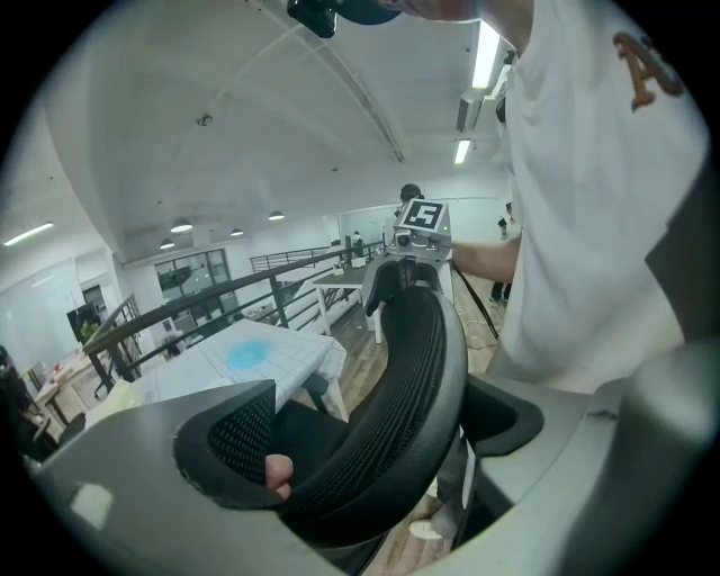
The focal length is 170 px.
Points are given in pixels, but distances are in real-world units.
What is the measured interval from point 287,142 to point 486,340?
4.875 metres

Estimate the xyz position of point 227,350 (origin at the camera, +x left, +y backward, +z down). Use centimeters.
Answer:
(72.1, -73.2, 31.4)

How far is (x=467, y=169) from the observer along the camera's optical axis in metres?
3.760

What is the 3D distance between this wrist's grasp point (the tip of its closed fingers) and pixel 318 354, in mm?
652

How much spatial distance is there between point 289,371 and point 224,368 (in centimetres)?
34.1

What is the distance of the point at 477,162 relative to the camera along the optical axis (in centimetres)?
353.4

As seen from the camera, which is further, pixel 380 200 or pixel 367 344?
pixel 380 200

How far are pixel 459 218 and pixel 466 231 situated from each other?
1.335 feet

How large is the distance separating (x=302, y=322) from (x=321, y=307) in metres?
0.357

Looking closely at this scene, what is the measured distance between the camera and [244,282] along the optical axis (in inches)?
52.46

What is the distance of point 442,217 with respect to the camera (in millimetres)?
243

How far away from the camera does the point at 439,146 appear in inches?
129.86

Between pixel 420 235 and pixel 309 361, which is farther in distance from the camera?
pixel 309 361

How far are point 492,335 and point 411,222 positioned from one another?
2.151m

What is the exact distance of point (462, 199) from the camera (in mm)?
4111

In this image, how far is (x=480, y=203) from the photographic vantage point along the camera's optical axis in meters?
3.928

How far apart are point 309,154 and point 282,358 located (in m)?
4.724

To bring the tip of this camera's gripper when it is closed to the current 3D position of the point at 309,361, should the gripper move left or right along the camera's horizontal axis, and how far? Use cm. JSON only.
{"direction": "left", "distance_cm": 22.9}

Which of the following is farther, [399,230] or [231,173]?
[231,173]

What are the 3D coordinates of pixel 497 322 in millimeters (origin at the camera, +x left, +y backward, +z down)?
(-1798, -1949, 425)

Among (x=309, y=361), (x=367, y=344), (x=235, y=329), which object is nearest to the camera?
(x=309, y=361)

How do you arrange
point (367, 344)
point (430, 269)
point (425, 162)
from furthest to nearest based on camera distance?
point (425, 162) > point (367, 344) > point (430, 269)

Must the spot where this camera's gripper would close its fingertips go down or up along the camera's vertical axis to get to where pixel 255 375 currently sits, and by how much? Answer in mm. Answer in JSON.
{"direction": "down", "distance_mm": 280}

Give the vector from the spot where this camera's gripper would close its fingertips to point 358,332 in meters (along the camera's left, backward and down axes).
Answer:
(0.091, -2.090, 0.493)

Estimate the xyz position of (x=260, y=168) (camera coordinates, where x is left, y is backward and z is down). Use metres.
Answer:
(2.680, -3.431, -3.166)

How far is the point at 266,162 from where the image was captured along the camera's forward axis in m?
3.264

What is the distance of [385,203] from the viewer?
497.3cm
